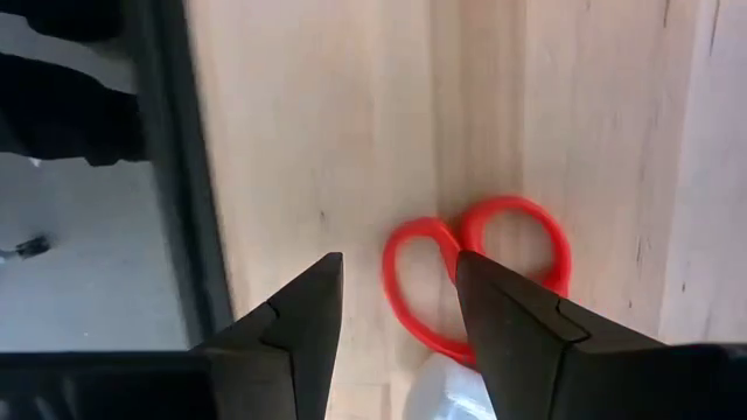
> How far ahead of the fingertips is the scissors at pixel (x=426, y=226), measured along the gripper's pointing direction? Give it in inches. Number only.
0.4
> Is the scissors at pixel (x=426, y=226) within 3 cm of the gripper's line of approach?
yes
